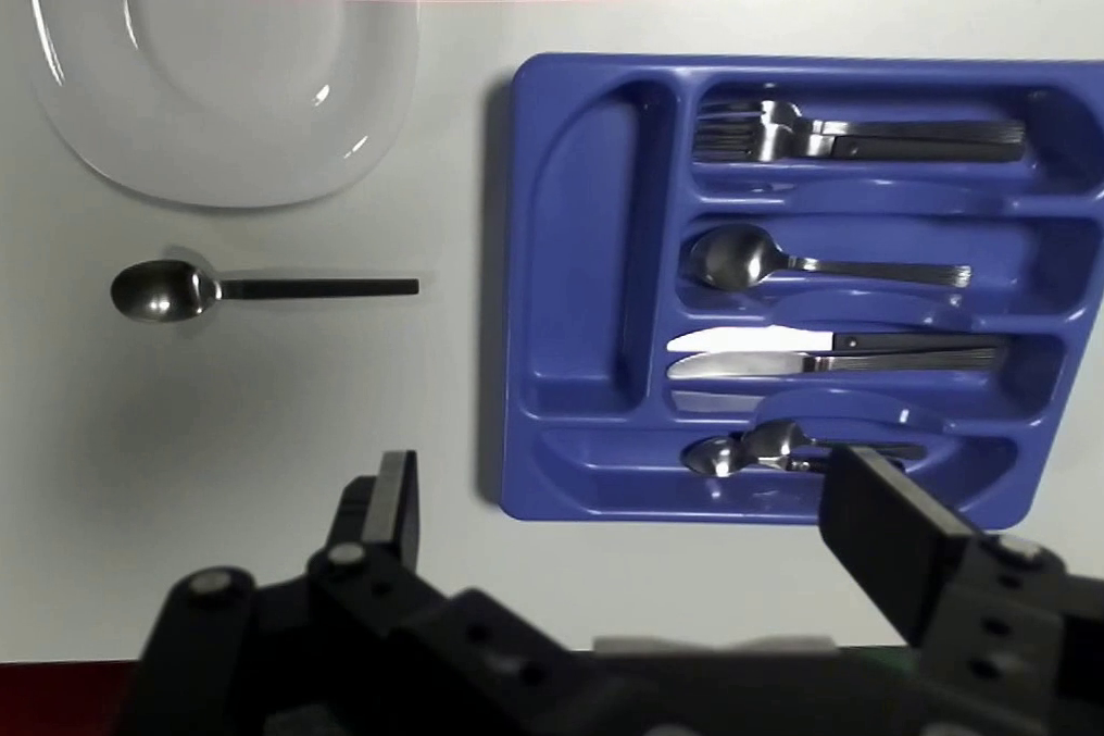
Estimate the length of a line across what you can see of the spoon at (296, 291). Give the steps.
Physical size ≈ 18.8 cm
Edge pixels: (110, 291), (417, 291)
Apparent size = 417 - 110 = 307 px
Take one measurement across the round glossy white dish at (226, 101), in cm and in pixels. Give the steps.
Physical size ≈ 20.9 cm
Edge pixels: (41, 103), (409, 103)
Apparent size = 409 - 41 = 368 px
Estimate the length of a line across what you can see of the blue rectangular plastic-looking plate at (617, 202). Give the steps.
Physical size ≈ 34.6 cm
Edge pixels: (507, 284), (1100, 295)
Apparent size = sqrt((1100 - 507)^2 + (295 - 284)^2) = 593 px
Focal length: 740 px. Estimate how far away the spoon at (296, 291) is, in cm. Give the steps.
Depth = focal length * physical size / apparent size = 740 * 18.8 / 307 = 45.3 cm
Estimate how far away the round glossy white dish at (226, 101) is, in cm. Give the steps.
Depth = focal length * physical size / apparent size = 740 * 20.9 / 368 = 42.0 cm
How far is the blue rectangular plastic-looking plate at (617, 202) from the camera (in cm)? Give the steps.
Depth = focal length * physical size / apparent size = 740 * 34.6 / 593 = 43.2 cm
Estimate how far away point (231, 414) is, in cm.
51.1
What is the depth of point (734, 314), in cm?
44.7
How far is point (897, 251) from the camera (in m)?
0.463
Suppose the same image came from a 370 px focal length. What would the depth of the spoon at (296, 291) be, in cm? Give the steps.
Depth = focal length * physical size / apparent size = 370 * 18.8 / 307 = 22.7 cm
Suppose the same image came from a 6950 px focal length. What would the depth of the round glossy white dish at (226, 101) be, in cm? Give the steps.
Depth = focal length * physical size / apparent size = 6950 * 20.9 / 368 = 394.7 cm
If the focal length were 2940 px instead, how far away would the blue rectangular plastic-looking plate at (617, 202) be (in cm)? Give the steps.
Depth = focal length * physical size / apparent size = 2940 * 34.6 / 593 = 171.5 cm
